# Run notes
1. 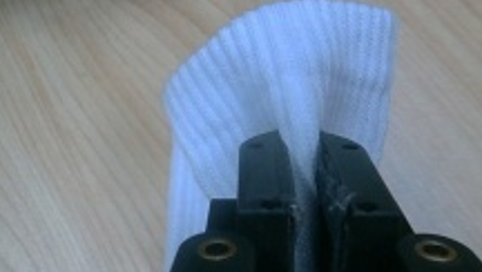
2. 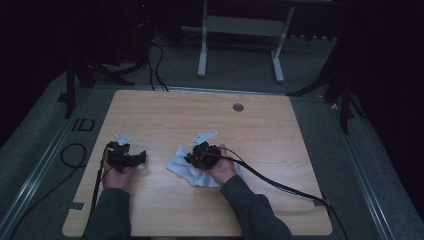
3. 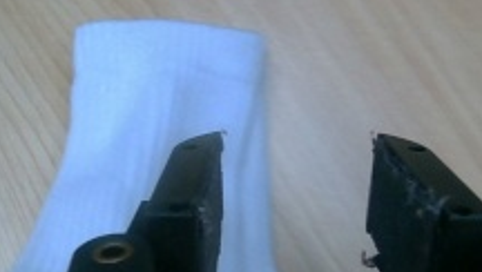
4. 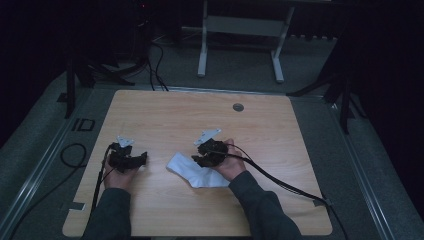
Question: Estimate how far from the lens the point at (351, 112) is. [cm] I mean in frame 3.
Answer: about 19.6 centimeters

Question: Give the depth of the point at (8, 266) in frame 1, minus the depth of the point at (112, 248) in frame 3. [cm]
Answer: 9.5 centimeters

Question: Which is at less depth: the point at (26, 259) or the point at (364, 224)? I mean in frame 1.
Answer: the point at (364, 224)

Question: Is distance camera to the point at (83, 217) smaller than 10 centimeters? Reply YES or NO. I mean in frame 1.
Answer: NO

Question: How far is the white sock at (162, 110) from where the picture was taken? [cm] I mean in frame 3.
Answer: about 18.6 centimeters

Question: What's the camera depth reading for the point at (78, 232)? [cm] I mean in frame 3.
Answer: about 16.5 centimeters

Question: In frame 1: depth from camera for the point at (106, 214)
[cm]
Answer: about 17.5 centimeters

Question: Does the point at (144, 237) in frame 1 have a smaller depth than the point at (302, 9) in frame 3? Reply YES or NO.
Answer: YES

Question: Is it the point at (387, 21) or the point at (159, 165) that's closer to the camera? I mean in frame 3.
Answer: the point at (159, 165)

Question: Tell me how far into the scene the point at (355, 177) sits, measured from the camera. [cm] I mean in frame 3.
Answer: about 18.4 centimeters

